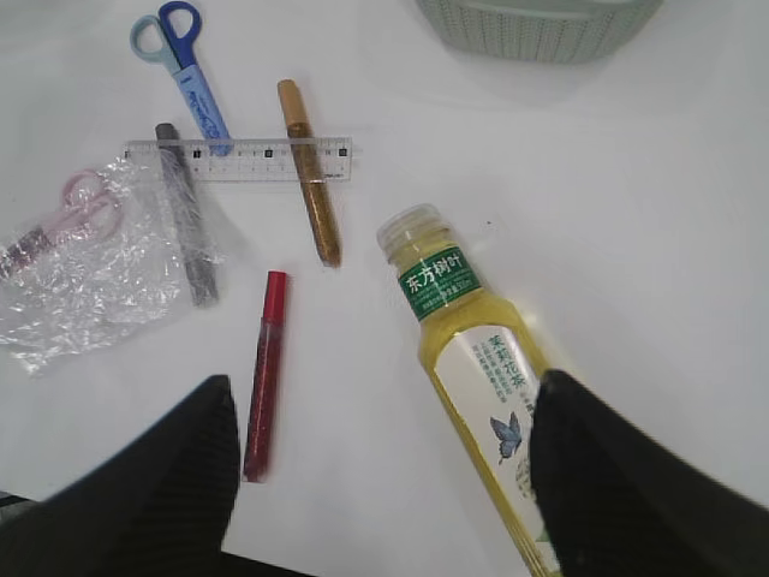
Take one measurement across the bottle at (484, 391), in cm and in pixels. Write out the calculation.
True size ≈ 5.6 cm
Edge pixels: (447, 411), (544, 360)
Size in the image = √((544 - 447)² + (411 - 360)²) = 110 px
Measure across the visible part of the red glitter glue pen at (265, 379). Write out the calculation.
True size ≈ 12.9 cm
Edge pixels: (254, 481), (278, 272)
Size in the image = √((278 - 254)² + (481 - 272)²) = 210 px
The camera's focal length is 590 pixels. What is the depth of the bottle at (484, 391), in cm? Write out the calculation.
Depth = focal length × true size / size in the image = 590 × 5.6 / 110 = 30.0 cm
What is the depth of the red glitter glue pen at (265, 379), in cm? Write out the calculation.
Depth = focal length × true size / size in the image = 590 × 12.9 / 210 = 36.2 cm
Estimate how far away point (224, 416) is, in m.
0.105
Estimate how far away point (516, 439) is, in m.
0.290
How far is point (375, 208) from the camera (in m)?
0.383
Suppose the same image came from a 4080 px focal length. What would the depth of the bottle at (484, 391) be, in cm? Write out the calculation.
Depth = focal length × true size / size in the image = 4080 × 5.6 / 110 = 207.7 cm
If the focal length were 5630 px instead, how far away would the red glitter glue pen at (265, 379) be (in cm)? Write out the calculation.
Depth = focal length × true size / size in the image = 5630 × 12.9 / 210 = 345.8 cm
